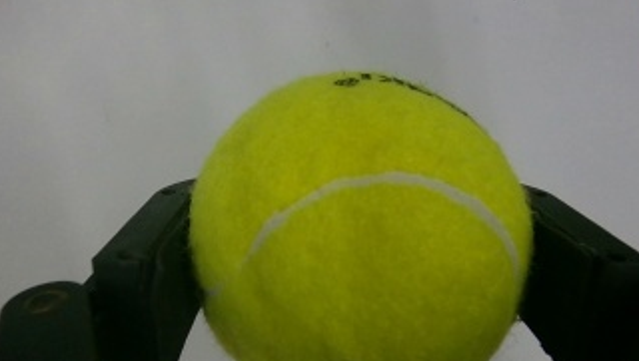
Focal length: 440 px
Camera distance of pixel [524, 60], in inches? Approximately 9.4 in.
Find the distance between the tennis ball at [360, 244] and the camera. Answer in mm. Approximately 64 mm.
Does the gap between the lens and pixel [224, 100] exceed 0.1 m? Yes.
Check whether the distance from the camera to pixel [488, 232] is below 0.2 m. Yes.
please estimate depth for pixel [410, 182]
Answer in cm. Approximately 6.5 cm.
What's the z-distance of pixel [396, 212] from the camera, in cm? Approximately 6.4 cm.
